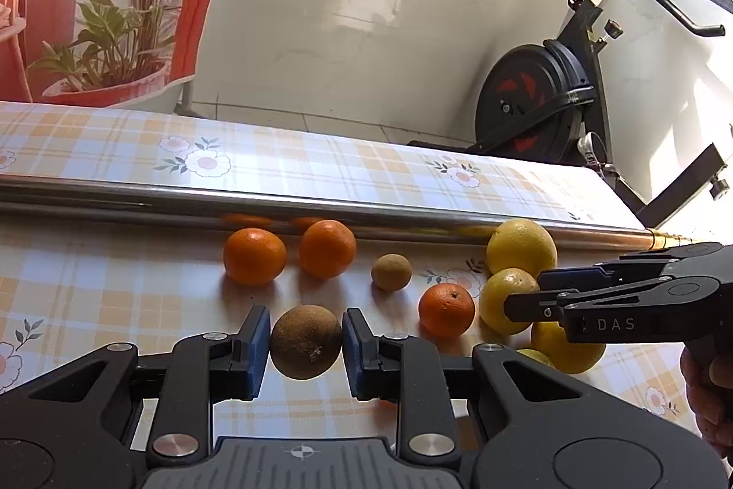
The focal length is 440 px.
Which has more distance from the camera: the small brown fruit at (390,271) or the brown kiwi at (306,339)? small brown fruit
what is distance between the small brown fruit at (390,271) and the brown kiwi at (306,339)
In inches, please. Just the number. 6.3
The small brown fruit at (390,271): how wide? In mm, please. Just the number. 28
